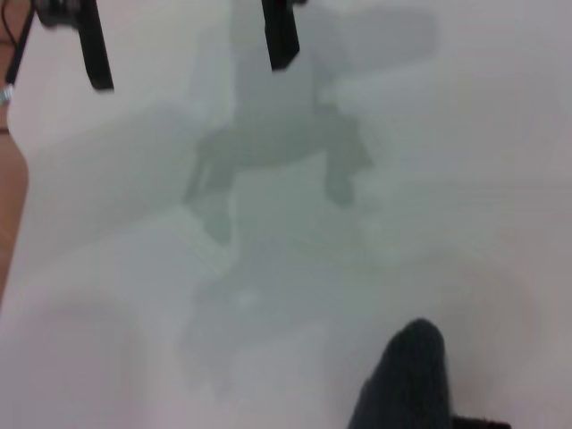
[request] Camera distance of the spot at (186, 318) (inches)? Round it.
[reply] 11
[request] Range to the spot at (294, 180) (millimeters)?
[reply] 316
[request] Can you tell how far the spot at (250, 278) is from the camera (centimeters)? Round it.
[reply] 28
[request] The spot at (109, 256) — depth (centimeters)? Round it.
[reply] 30
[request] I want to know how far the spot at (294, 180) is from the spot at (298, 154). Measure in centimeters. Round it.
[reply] 2
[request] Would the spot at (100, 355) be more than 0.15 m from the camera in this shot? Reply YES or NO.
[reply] YES.
